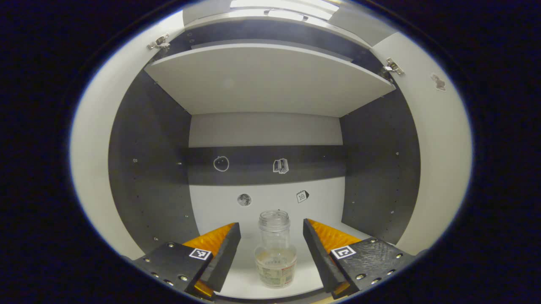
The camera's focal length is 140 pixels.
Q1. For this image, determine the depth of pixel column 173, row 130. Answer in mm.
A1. About 263mm.

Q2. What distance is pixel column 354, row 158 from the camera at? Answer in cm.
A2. About 39cm.

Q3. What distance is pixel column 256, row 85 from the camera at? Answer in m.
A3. About 0.26m.

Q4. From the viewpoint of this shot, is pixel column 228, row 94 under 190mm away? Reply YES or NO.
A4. NO.

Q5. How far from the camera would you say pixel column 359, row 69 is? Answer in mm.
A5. About 170mm.

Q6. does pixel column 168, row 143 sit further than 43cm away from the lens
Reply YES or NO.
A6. NO.

